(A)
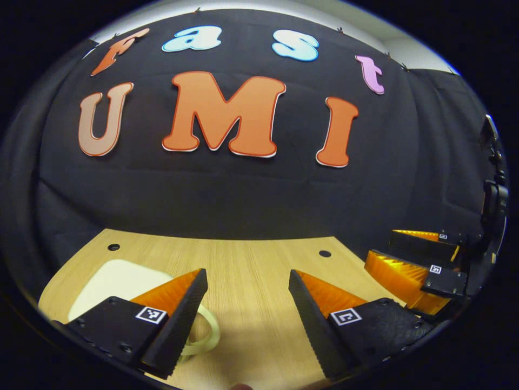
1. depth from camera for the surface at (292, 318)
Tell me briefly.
Its depth is about 12.9 in.
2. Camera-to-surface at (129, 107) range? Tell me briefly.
About 15.0 in from the camera.
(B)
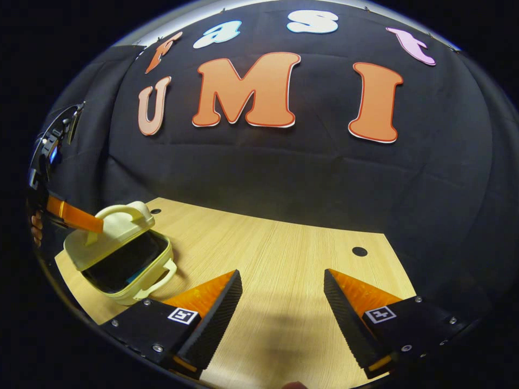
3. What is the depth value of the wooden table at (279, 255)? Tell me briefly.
Roughly 18.5 in.
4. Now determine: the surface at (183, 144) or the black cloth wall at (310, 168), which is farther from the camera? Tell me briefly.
The surface at (183, 144) is the farther one.
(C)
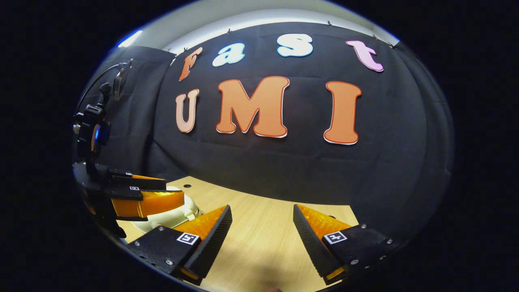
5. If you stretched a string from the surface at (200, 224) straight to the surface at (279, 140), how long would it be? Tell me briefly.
About 19.6 in apart.
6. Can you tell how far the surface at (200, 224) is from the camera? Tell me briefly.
About 3.7 in.
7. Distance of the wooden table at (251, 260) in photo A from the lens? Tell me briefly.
It's 23.2 in away.
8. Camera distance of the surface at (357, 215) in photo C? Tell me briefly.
Somewhere near 19.7 in.
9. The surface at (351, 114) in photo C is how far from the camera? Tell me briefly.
Maybe 16.9 in.
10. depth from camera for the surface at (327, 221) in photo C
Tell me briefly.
3.7 in from the camera.
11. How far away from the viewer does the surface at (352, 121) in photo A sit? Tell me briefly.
Roughly 22.3 in.
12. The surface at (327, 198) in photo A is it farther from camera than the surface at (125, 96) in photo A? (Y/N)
Y
